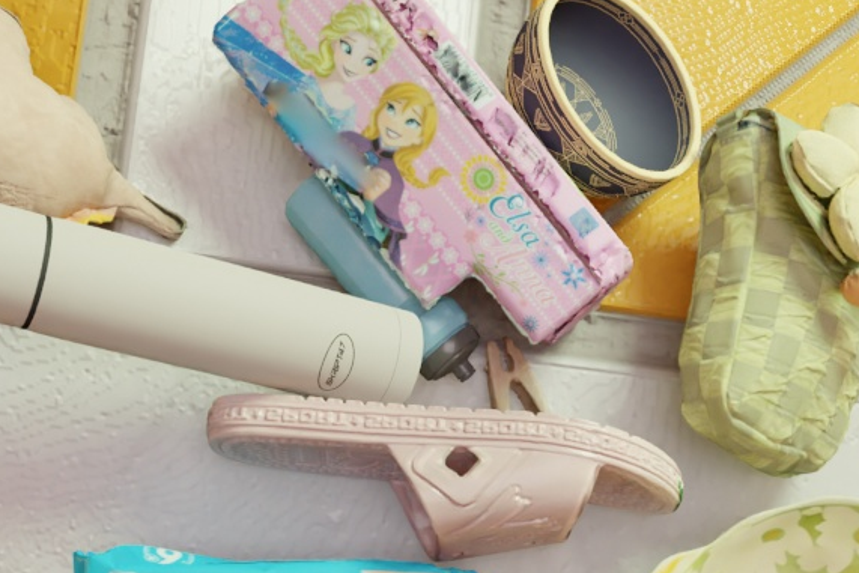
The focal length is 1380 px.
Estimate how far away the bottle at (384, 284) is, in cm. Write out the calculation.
Opposite edges: (297, 187), (472, 376)
Real span ≈ 13.4 cm
Apparent span = √((472 - 297)² + (376 - 187)²) = 258 px
Distance = focal length × real span / apparent span = 1380 × 13.4 / 258 = 71.7 cm
